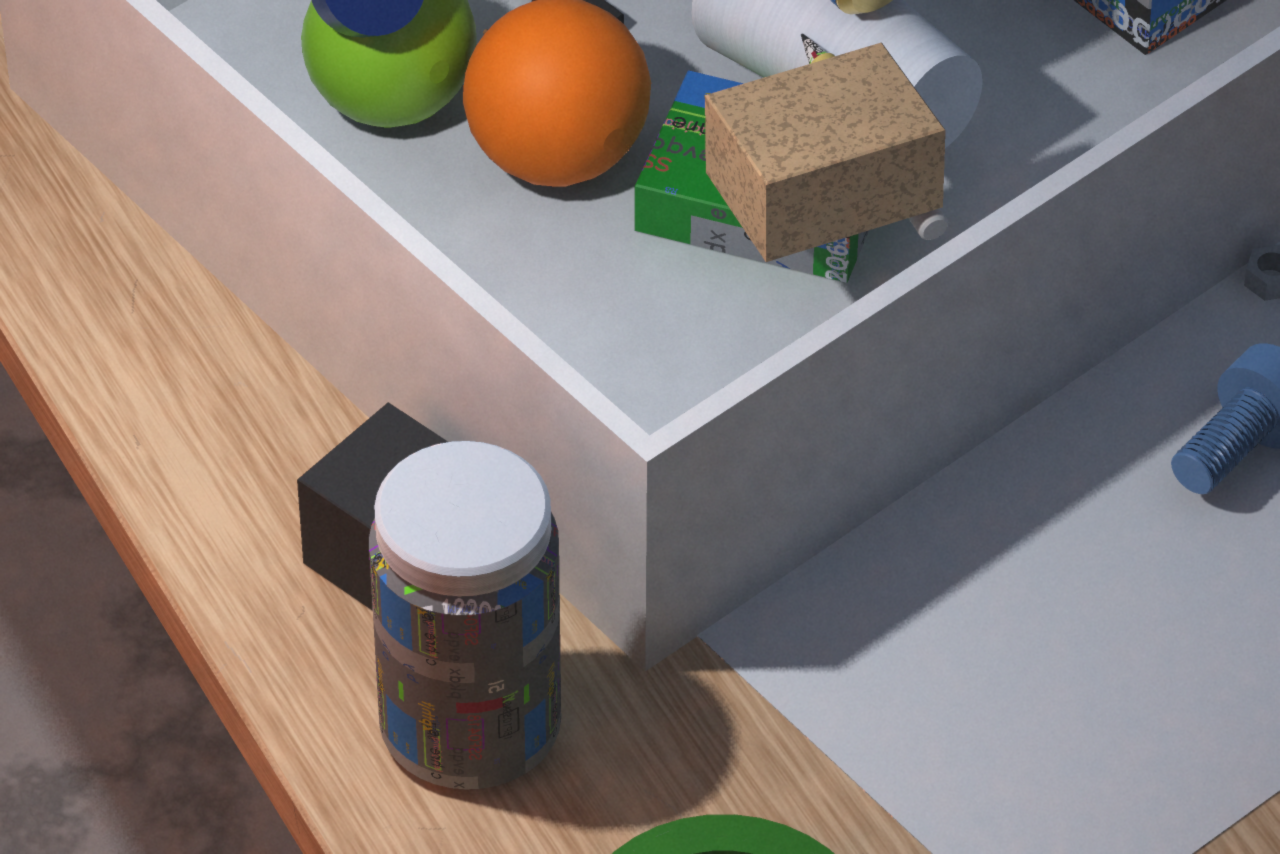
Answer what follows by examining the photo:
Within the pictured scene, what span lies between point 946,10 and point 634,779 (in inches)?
16.46

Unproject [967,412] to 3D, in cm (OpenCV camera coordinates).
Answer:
(12.5, -0.6, 190.8)

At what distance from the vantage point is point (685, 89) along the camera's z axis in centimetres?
201.4

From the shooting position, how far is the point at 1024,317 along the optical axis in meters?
1.893

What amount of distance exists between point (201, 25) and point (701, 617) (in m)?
0.380

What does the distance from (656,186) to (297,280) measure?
153 mm

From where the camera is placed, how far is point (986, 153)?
2029 millimetres

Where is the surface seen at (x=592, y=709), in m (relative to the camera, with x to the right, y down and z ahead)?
(-0.018, 0.104, 1.846)

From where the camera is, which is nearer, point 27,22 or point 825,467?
point 825,467

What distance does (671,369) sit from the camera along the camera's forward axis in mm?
1952

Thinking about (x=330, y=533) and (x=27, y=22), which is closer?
(x=330, y=533)

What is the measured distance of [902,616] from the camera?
6.149ft

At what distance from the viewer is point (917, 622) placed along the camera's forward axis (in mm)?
1872

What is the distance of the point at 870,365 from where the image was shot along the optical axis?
183.4cm

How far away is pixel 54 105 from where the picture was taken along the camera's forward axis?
2.027 meters

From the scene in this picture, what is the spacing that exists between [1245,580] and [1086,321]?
0.398 feet

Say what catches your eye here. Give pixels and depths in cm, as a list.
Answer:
- jar (466, 615): 173.8 cm
- bolt (1235, 421): 190.2 cm
